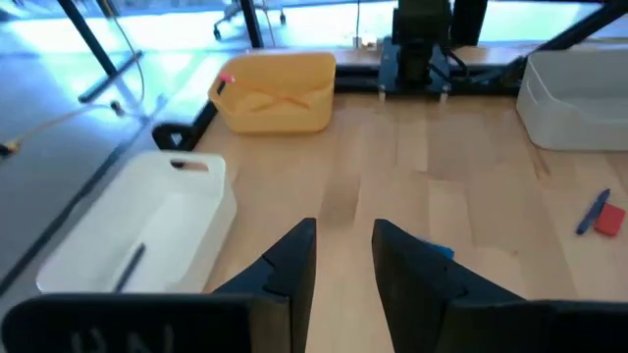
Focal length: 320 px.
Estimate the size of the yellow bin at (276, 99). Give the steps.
Real size: about 20.9 cm
Edges: (209, 93), (333, 93)
Size in the image = 333 - 209 = 124 px
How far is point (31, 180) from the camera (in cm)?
180.4
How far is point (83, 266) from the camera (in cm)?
35.3
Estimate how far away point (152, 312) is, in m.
0.04
